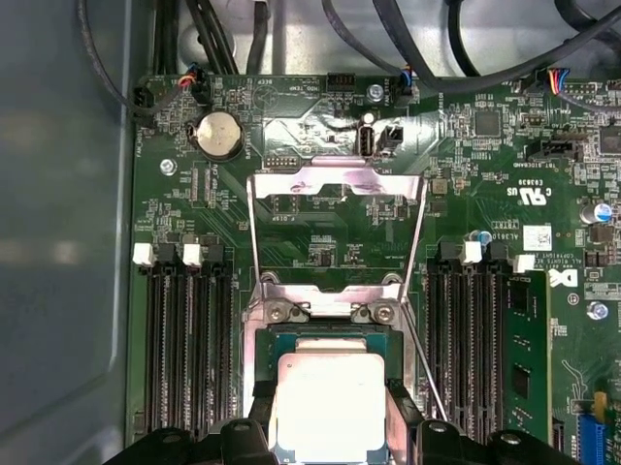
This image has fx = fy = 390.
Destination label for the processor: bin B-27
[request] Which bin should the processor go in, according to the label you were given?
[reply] The processor should go in bin B-27.
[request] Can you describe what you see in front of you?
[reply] I see a green circuit board inside a grey metal case, with an open metal frame near the middle and banks of black memory slots on both sides. A shiny square processor is at the bottom centre, between the dark fingers of the gripper. Several dark cables run across the top.
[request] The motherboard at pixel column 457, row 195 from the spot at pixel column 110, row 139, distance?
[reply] ~15.3 centimeters
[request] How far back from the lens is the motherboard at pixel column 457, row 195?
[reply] ~17.5 centimeters
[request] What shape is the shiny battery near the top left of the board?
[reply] It is round, like a coin.
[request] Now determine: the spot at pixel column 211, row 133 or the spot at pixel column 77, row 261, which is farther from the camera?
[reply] the spot at pixel column 211, row 133
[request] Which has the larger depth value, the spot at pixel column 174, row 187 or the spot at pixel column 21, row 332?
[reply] the spot at pixel column 174, row 187
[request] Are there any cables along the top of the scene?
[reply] Yes, several dark ones.
